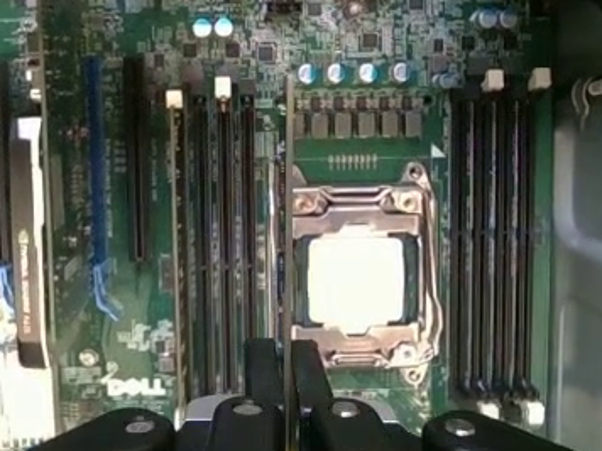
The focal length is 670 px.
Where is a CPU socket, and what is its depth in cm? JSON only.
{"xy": [369, 308], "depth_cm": 29.6}
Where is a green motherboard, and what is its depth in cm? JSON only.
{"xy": [147, 102], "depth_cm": 29.5}
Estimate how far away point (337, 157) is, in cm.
29.8
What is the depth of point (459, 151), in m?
0.295
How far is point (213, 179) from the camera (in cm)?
29.5
